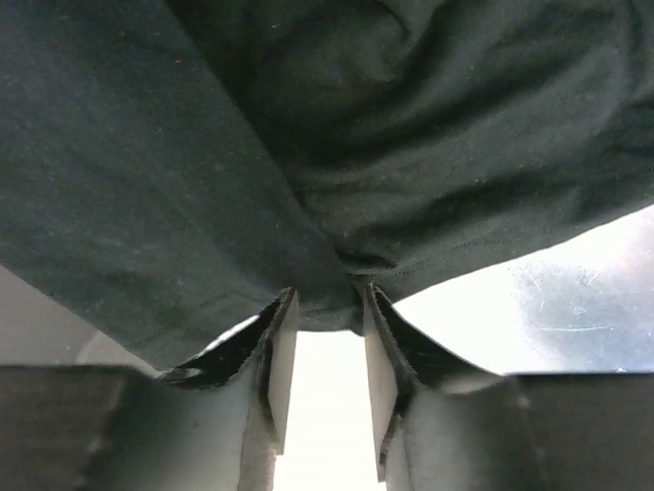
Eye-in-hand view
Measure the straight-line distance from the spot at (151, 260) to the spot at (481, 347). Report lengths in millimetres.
around 204 millimetres
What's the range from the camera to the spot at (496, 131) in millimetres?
around 162 millimetres
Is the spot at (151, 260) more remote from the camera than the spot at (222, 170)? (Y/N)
Y
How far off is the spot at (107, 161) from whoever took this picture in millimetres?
around 137 millimetres
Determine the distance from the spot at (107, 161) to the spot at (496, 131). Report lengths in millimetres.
around 147 millimetres
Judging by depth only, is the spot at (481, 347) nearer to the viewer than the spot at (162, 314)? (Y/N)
N
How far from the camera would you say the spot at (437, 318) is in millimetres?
around 239 millimetres
